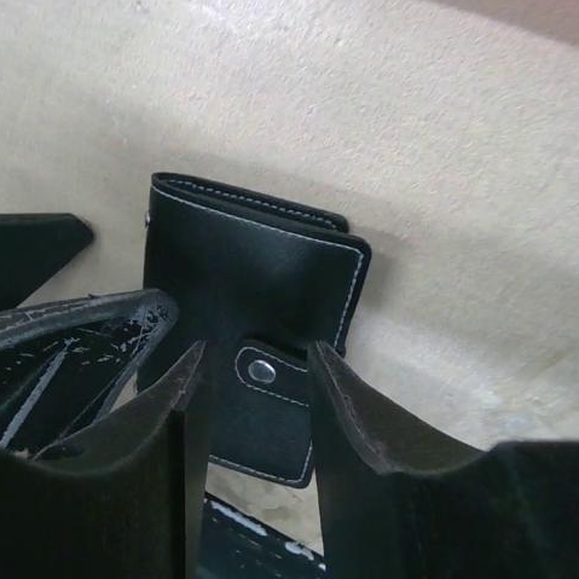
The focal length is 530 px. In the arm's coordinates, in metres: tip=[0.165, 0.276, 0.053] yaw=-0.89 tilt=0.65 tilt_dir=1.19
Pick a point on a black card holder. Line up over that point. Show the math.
Black card holder: at (258, 261)
Where the gripper would land: (288, 319)
Offset right in the picture ≈ -0.010 m
Offset up in the picture ≈ 0.020 m
Picture right, in the arm's axes = (cos(yaw), sin(yaw)) = (cos(-0.89), sin(-0.89)) = (0.629, -0.777)
Picture up, in the arm's axes = (-sin(yaw), cos(yaw)) = (0.777, 0.629)
Move = offset right × picture right + offset up × picture up = -0.010 × (0.629, -0.777) + 0.020 × (0.777, 0.629) = (0.009, 0.020) m
Goal = tip + move = (0.165, 0.276) + (0.009, 0.020) = (0.174, 0.296) m
Distance to move = √(0.009² + 0.020²) = 0.022 m
Lined up already (within 0.02 m)? 0.022 ≥ 0.02, so no
